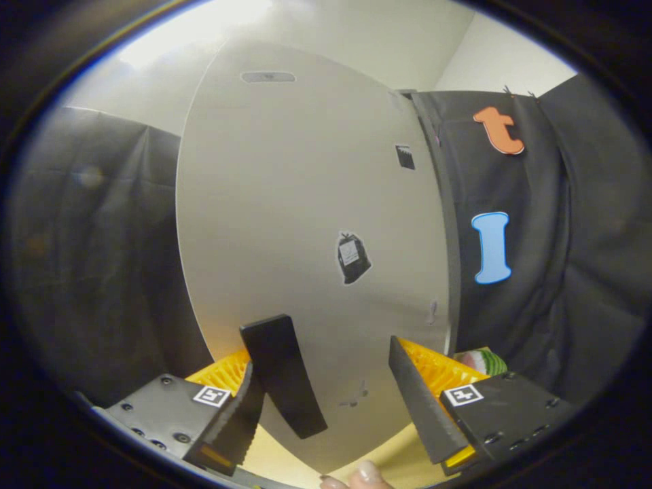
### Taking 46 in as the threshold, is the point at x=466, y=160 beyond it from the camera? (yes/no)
No.

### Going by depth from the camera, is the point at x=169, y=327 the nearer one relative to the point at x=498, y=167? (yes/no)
No.

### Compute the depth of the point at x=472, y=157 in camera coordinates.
24.7 in.

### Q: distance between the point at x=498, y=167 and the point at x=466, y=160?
5.0 in.

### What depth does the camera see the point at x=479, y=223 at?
25.9 in.

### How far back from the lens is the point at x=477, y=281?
26.9 in.

